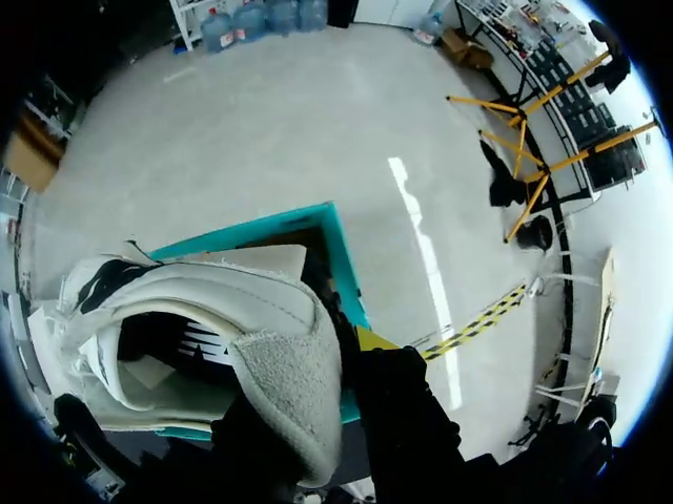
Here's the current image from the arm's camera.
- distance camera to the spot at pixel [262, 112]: 4.0 feet.
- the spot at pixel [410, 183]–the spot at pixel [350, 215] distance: 1.5 feet.
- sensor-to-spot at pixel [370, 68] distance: 4.5 feet.
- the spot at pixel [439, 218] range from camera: 4.3 feet.
